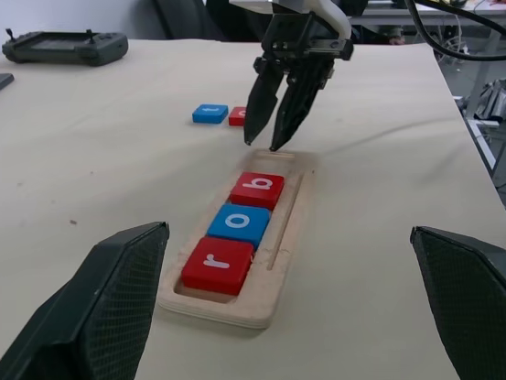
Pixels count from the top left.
### Set the gripper width for the letter blocks at column 240, row 234: how wide is it (metres)? Format: JSON
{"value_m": 0.033}

